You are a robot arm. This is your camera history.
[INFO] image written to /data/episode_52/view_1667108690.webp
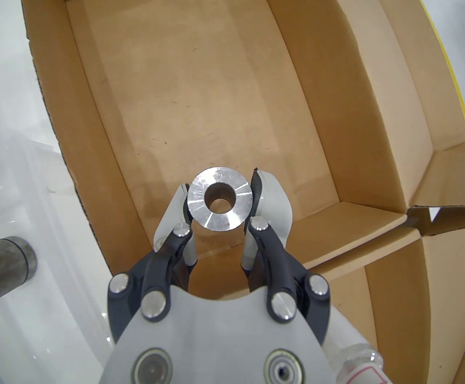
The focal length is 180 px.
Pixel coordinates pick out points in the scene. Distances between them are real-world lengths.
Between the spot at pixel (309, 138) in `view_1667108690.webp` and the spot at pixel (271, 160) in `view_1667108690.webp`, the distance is 48 millimetres.
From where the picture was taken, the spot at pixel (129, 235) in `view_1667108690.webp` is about 141 millimetres away.
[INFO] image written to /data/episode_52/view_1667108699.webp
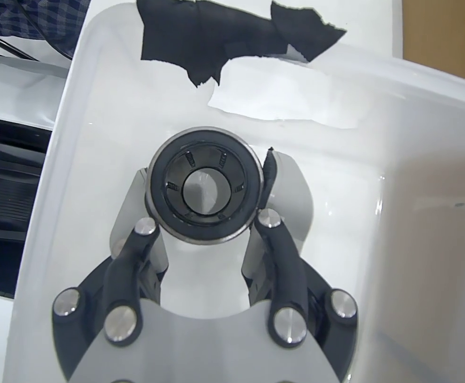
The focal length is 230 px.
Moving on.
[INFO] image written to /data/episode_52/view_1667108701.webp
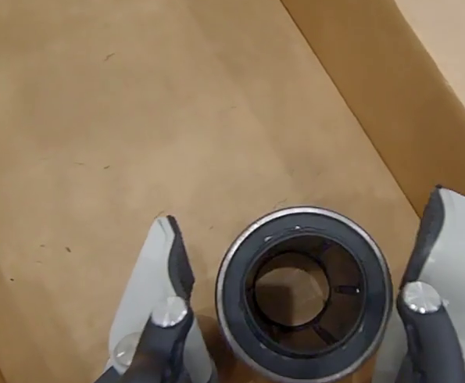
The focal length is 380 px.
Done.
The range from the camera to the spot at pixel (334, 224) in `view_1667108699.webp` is 172 millimetres.
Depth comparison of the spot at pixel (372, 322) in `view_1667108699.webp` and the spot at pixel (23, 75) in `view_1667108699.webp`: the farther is the spot at pixel (23, 75) in `view_1667108699.webp`.
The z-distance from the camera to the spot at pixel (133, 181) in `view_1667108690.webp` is 166 millimetres.
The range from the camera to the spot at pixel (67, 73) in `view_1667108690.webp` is 131 millimetres.
